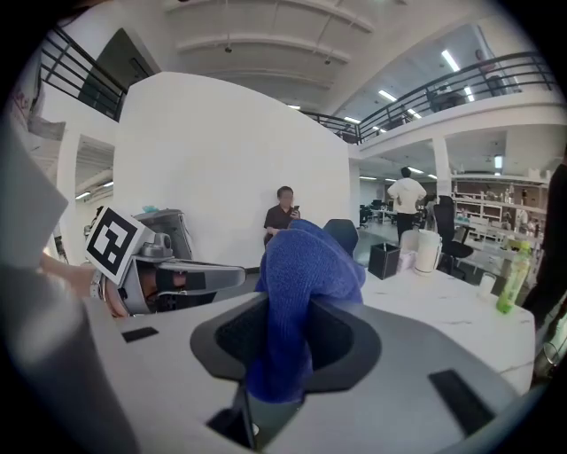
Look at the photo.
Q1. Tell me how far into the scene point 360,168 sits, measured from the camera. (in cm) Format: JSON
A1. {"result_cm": 492.7}

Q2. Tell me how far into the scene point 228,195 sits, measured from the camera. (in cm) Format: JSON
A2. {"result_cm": 157.5}

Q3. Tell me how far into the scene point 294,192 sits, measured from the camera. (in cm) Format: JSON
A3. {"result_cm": 183.9}

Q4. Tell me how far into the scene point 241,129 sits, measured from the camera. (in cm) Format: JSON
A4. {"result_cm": 146.0}

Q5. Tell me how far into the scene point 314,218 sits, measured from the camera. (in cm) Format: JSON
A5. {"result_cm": 200.9}

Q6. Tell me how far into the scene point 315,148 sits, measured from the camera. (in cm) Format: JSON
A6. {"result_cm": 181.2}

